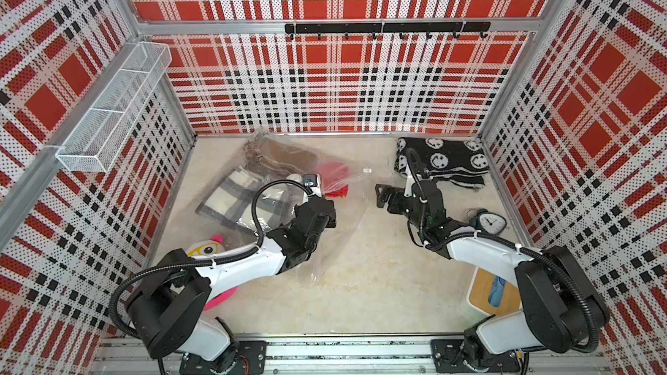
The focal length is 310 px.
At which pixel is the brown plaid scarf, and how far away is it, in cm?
(262, 153), 109.8 cm
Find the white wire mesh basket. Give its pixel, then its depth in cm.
(90, 147), 69.3 cm
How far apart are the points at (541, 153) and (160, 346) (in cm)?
107.6
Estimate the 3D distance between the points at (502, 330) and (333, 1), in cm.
88.2
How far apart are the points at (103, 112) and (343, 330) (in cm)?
80.0
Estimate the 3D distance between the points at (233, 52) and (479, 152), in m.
0.90
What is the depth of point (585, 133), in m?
0.80
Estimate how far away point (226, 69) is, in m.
1.05
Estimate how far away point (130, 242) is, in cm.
90.0
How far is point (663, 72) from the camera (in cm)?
61.0
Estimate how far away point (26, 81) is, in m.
0.59
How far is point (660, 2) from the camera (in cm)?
61.5
